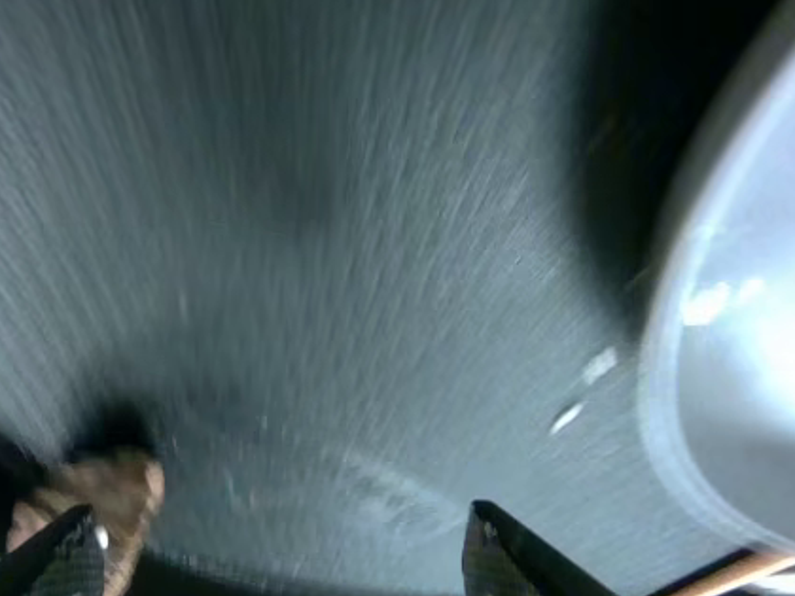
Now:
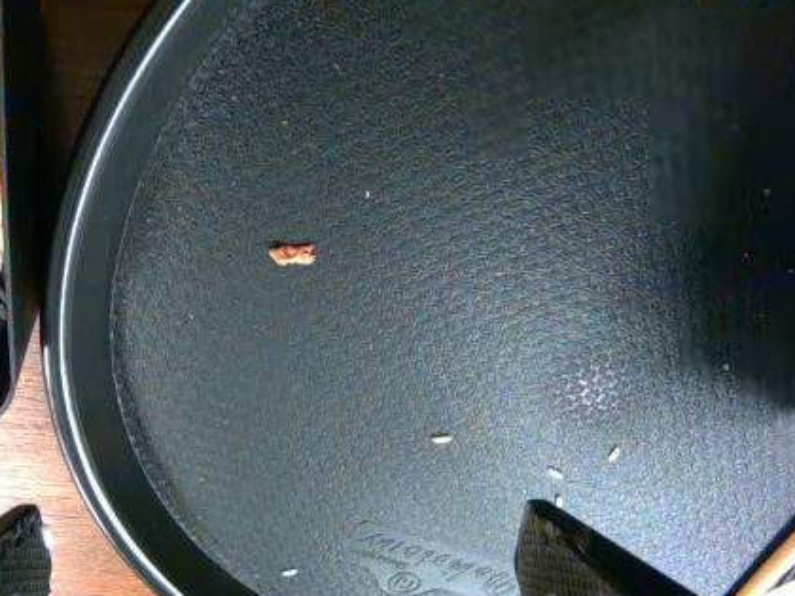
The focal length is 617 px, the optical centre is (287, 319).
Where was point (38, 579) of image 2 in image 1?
on the gripper
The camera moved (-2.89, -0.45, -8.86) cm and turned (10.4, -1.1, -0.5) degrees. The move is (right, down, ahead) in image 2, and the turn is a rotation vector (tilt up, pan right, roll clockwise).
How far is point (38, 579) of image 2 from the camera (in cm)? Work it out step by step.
In image 1: it moves with the camera, so can't triangulate
Depth by eye ≈ 9.3 cm
